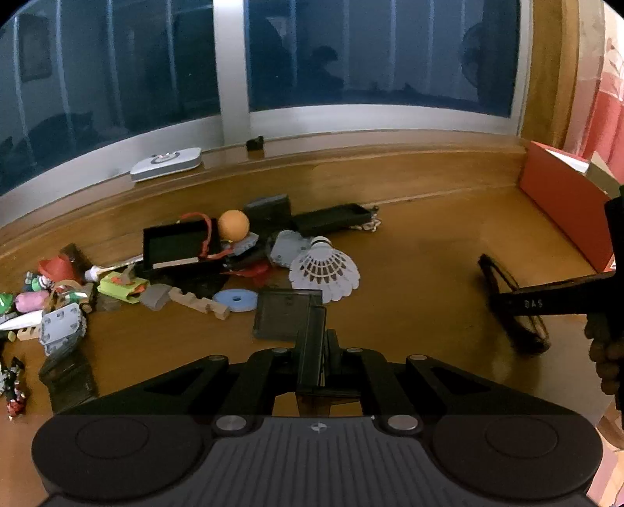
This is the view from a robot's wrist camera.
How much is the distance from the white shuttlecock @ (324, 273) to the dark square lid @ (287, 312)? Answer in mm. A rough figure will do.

54

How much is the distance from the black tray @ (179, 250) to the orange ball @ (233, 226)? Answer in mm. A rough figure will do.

69

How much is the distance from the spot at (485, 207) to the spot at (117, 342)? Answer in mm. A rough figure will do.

572

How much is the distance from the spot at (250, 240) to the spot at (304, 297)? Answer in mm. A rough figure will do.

109

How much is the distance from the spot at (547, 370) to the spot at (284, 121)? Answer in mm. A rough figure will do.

476

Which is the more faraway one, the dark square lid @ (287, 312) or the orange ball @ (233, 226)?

orange ball

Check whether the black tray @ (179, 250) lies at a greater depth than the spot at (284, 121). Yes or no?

No.

